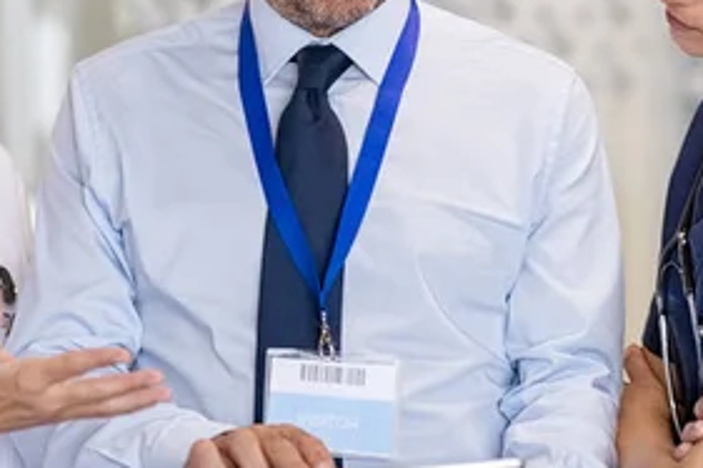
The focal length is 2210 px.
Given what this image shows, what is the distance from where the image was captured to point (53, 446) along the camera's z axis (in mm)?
2986

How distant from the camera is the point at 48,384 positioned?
101 inches

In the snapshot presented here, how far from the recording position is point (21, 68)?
5.98m

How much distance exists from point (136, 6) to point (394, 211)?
9.72ft

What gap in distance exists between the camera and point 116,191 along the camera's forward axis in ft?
10.00

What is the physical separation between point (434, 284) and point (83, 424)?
1.65 feet

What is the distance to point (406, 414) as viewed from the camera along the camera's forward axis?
2.95 metres

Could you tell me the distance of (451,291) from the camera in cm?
296

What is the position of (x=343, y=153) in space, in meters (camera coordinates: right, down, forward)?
(-0.01, -0.11, 2.98)

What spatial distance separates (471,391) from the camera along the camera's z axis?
297 centimetres

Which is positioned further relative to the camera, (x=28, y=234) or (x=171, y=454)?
(x=28, y=234)

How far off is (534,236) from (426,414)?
283 millimetres

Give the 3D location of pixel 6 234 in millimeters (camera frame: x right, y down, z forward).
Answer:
(-515, 0, 3290)

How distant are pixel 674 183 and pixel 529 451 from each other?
0.57m

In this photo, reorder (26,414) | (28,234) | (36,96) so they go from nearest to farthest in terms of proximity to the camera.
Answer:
(26,414) → (28,234) → (36,96)

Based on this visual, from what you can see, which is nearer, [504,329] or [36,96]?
[504,329]

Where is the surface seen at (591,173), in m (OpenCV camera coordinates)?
(0.33, -0.08, 3.04)

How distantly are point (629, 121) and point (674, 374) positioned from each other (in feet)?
9.89

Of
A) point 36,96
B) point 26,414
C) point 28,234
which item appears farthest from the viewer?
point 36,96

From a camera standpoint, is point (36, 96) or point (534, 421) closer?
point (534, 421)

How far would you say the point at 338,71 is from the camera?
9.92 ft

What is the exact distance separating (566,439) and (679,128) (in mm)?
3246

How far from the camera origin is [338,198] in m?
2.97
